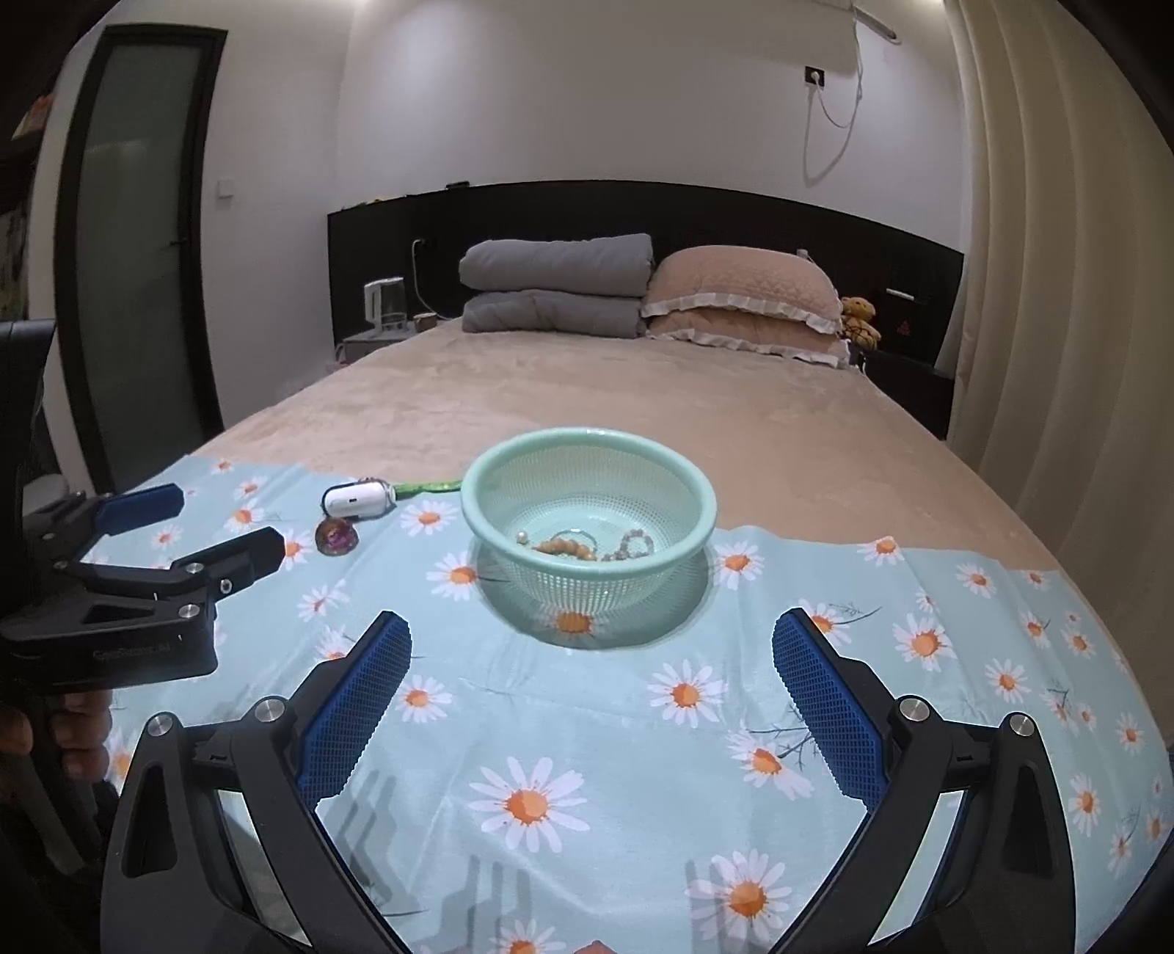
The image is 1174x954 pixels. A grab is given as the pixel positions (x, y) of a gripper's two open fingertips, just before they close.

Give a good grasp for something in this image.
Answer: [[313, 525], [358, 550]]

